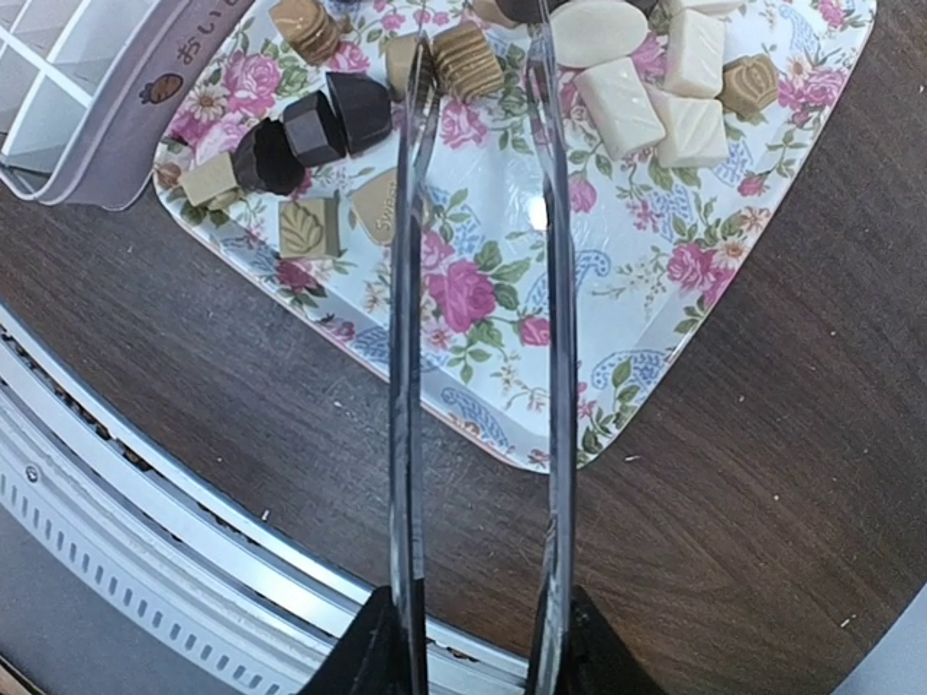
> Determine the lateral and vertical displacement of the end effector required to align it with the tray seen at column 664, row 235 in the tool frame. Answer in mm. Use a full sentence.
Move the gripper 73 millimeters to the right and 54 millimeters up.
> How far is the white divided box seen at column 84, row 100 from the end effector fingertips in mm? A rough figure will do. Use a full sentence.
From the end effector fingertips to the white divided box it is 203 millimeters.
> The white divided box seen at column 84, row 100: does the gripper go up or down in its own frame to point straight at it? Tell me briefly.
Move up.
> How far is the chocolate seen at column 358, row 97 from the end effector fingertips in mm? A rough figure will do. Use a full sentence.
From the end effector fingertips to the chocolate seen at column 358, row 97 it is 150 millimeters.
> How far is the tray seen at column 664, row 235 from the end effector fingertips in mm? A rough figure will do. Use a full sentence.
From the end effector fingertips to the tray seen at column 664, row 235 it is 149 millimeters.
